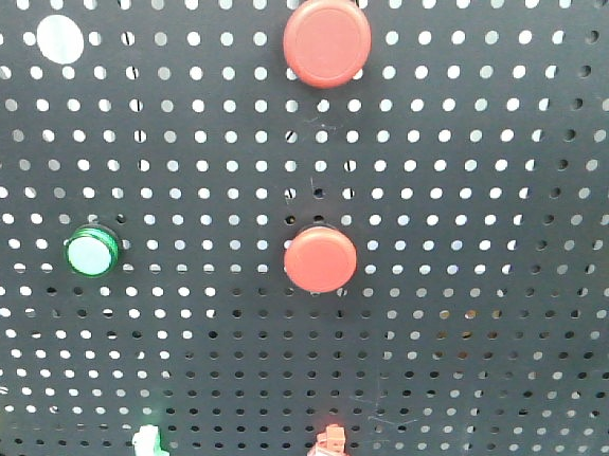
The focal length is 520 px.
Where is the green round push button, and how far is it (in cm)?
(89, 251), 28.7 cm
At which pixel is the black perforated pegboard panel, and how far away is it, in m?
(462, 356), 0.334 m
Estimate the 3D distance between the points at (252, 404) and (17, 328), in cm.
15.9
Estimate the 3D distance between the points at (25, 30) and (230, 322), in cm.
19.1
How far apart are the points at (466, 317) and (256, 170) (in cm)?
15.9
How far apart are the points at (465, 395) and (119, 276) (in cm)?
23.8
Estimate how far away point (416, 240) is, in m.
0.30
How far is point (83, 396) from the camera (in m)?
0.35
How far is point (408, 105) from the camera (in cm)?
26.4
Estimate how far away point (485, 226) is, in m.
0.29
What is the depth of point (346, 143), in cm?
27.2
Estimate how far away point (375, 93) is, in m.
0.26
